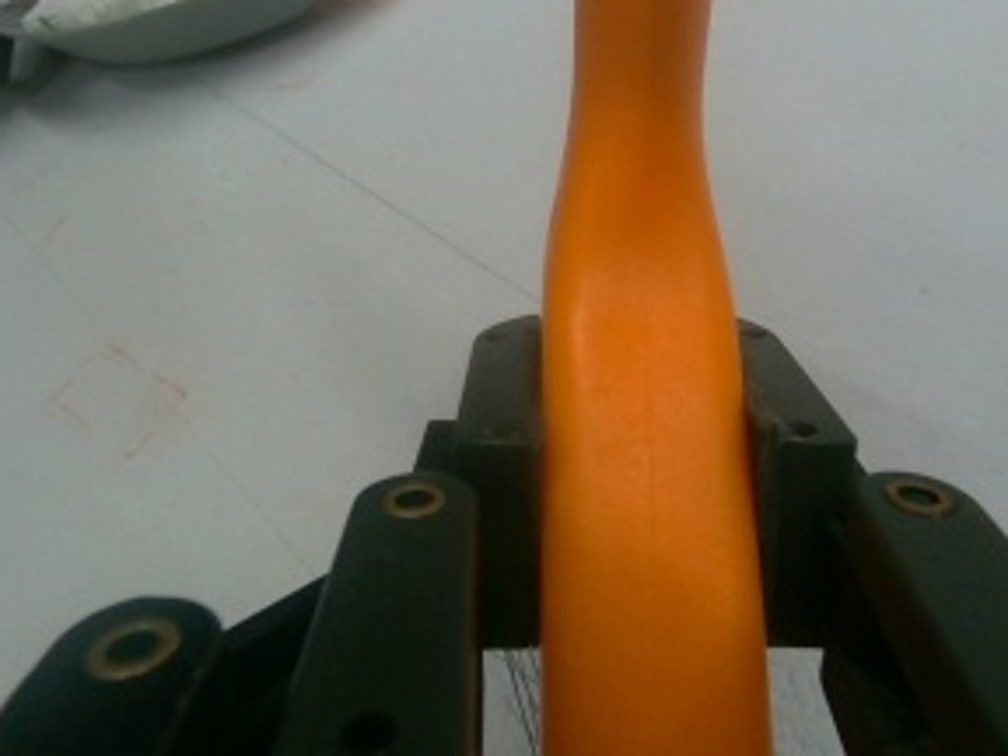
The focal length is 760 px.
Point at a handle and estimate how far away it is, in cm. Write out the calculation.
Location: (645, 246)
Edge pixels: (541, 340), (736, 333)
Span in pixels = √((736 - 541)² + (340 - 333)²) = 195 px
Physical span ≈ 2.3 cm
Depth = focal length × physical span / span in pixels = 760 × 2.3 / 195 = 9.0 cm
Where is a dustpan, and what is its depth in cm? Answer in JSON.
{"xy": [204, 12], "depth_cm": 30.3}
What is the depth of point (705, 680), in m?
0.070
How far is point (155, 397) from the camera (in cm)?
22.5
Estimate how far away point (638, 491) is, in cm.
7.9
